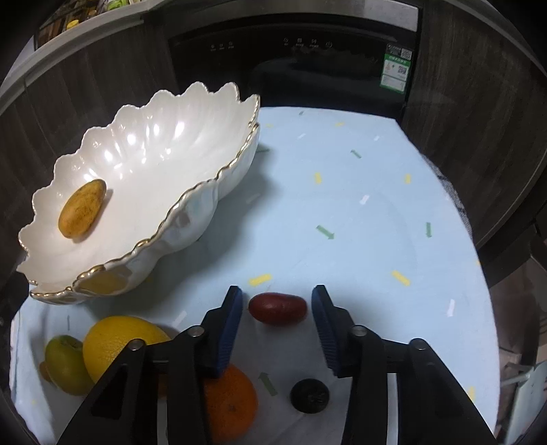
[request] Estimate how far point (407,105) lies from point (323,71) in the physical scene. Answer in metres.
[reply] 0.159 meters.
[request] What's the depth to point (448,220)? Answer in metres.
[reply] 0.145 meters.
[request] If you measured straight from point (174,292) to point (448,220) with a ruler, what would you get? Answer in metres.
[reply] 0.235 meters.
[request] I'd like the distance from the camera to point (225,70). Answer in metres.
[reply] 0.366 meters.
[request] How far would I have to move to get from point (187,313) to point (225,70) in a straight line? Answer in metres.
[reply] 0.499 meters.
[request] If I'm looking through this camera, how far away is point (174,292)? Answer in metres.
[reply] 0.131 meters.
